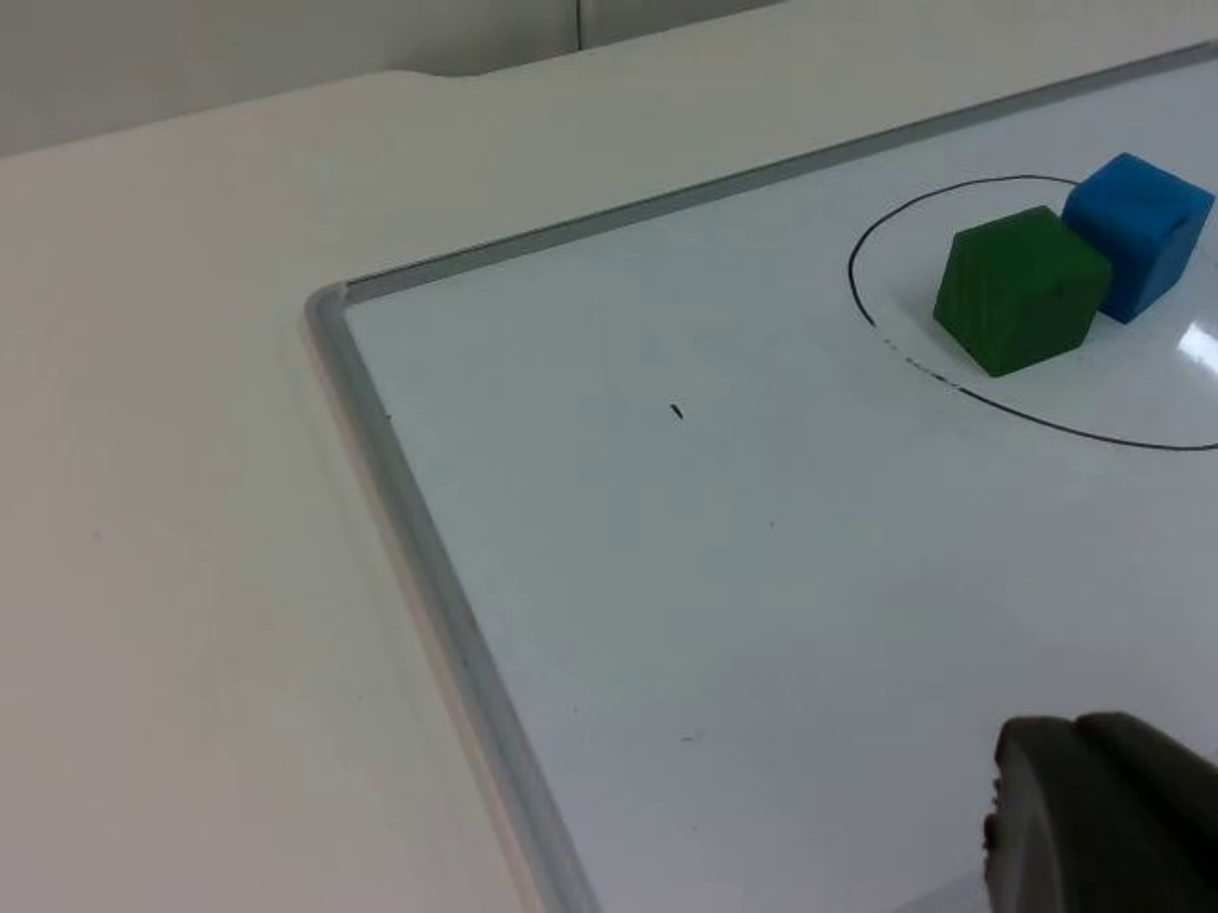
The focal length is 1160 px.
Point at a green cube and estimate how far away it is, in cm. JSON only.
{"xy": [1024, 284], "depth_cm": 50.1}
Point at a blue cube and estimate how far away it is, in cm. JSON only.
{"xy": [1144, 217], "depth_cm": 52.8}
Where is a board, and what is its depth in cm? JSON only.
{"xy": [754, 560], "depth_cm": 46.9}
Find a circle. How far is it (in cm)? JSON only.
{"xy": [1139, 385], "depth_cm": 53.3}
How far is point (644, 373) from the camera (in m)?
0.543
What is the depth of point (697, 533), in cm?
47.9
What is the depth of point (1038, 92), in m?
0.700
